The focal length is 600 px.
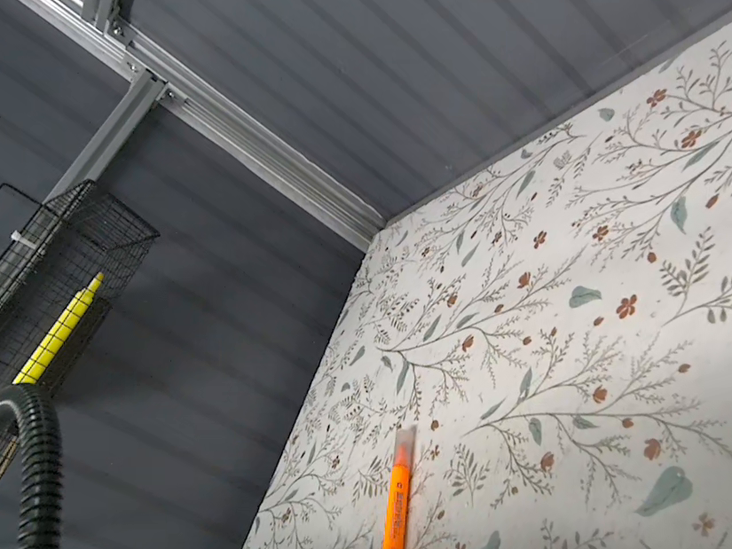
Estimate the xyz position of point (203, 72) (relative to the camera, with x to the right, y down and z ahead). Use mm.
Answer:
(-220, -264, 848)

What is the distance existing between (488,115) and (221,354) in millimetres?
452

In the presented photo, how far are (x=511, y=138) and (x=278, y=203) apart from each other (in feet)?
1.220

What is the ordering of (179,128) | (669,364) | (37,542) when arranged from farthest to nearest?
(179,128), (669,364), (37,542)

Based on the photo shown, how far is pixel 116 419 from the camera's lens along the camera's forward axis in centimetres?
74.4

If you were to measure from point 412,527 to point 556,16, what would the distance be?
1.485 feet

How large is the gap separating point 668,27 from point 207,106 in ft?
1.996

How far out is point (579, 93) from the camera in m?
0.619

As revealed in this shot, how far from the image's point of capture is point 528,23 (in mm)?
577

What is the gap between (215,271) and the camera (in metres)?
0.843

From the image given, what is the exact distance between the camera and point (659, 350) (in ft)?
1.136

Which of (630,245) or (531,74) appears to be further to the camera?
(531,74)

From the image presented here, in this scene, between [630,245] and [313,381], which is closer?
[630,245]

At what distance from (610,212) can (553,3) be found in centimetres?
21.8

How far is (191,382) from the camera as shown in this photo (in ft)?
2.601

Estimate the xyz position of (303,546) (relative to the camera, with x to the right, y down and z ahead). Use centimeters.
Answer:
(-5.9, 25.1, 60.1)

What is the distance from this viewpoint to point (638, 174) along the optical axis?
45.0cm

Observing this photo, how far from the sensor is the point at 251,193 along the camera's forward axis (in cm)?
89.5

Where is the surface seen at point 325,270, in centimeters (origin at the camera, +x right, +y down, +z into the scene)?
(-5.9, -0.7, 92.3)

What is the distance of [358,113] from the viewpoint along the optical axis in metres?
0.786

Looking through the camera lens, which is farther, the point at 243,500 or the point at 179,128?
the point at 179,128

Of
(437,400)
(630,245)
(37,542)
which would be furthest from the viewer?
(437,400)

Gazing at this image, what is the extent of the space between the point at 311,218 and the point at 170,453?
369 mm
